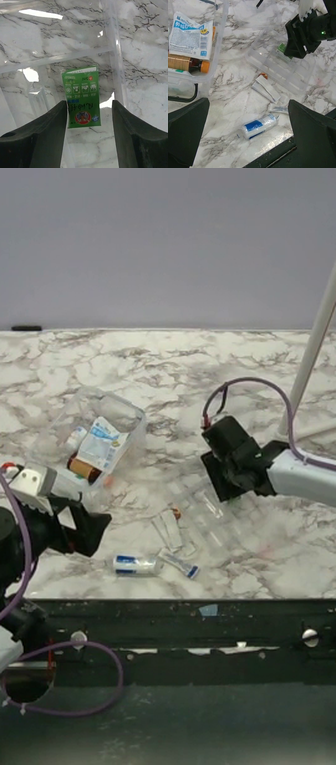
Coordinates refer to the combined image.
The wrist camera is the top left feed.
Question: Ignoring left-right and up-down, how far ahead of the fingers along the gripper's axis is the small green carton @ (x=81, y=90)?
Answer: 0.006 meters.

